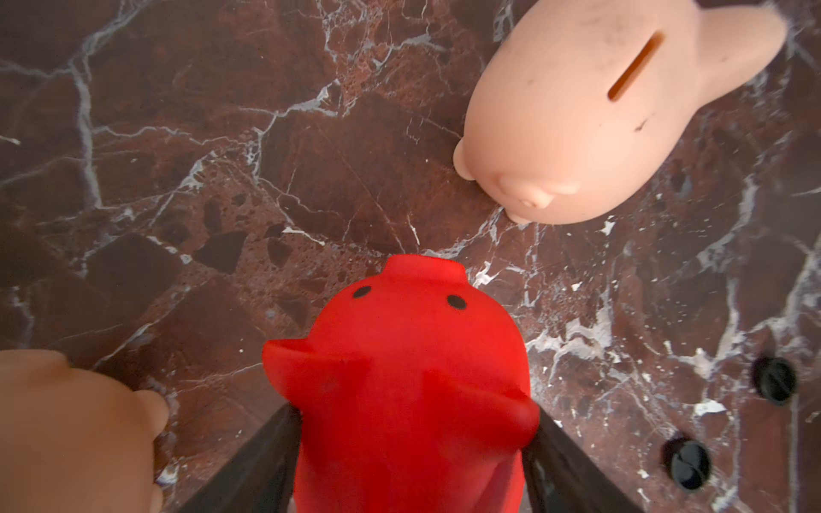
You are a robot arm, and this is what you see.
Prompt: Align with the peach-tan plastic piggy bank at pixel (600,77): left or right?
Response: Right

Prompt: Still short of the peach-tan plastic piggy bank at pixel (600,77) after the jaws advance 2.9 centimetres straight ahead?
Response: Yes

